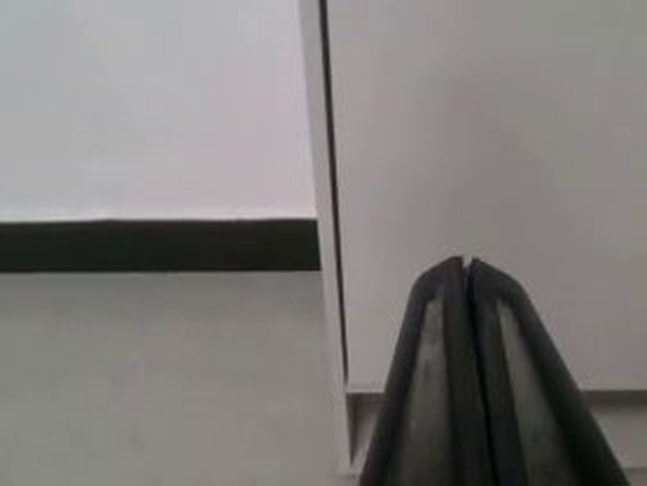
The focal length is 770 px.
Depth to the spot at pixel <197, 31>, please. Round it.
Its depth is about 55cm.
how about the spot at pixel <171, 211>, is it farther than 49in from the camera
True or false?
False.
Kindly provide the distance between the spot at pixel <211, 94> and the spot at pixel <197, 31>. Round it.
Close to 5cm.
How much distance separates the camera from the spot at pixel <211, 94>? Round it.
That's 58cm.
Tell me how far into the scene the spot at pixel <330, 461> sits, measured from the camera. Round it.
The camera is 57cm from the spot at pixel <330, 461>.
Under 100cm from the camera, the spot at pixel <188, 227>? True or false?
True.
